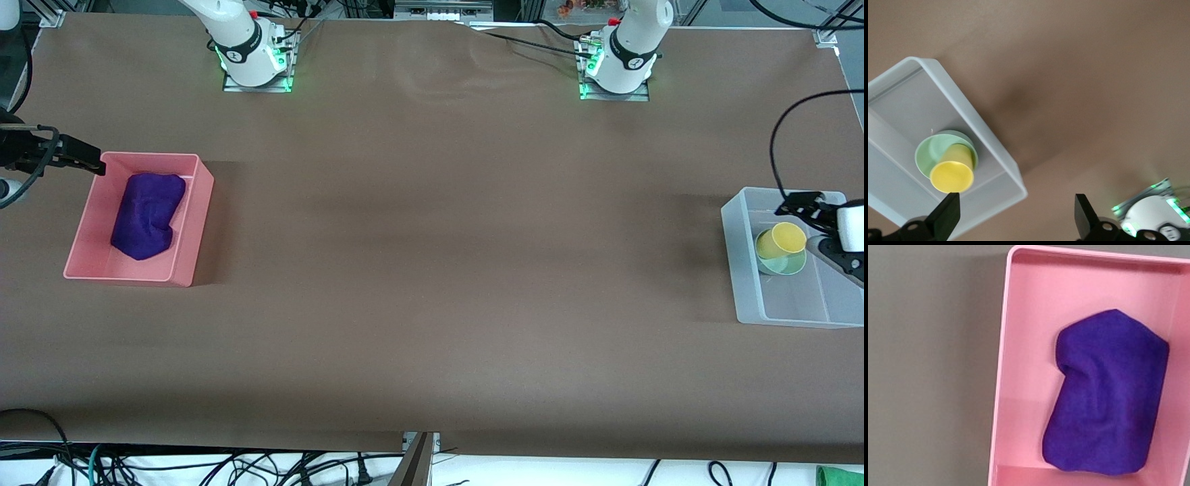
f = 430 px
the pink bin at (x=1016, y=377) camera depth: 0.59 metres
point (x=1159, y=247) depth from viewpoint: 0.56 metres
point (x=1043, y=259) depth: 0.54 metres
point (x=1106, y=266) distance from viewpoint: 0.55 metres
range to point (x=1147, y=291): 0.57 metres
